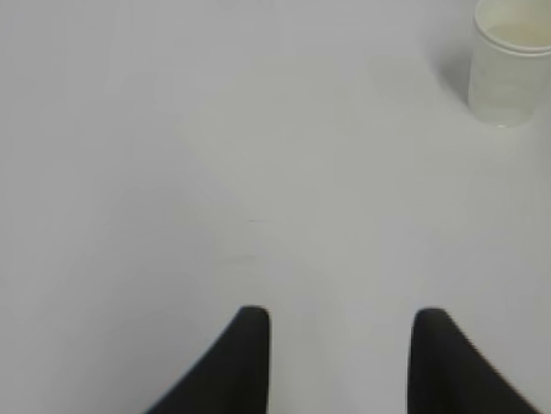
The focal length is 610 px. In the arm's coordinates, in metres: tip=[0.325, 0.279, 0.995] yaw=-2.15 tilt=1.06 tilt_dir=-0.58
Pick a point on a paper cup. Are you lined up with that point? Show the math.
Paper cup: pixel (517, 54)
Spot straight below the gripper: below the image
Offset right in the image: about 0.122 m
Offset up in the image: about 0.282 m
Image right, in the arm's axes = (cos(yaw), sin(yaw)) = (cos(-2.15), sin(-2.15)) = (-0.547, -0.837)
Image up, in the arm's axes = (-sin(yaw), cos(yaw)) = (0.837, -0.547)
Move = offset right * image right + offset up * image up = 0.122 * (-0.547, -0.837) + 0.282 * (0.837, -0.547) = (0.169, -0.256) m
Goal = tip + move = (0.325, 0.279) + (0.169, -0.256) = (0.494, 0.023) m
Distance to move = sqrt(0.169^2 + (-0.256)^2) = 0.307 m
Lined up (within 0.02 m)? 0.307 >= 0.02, so no
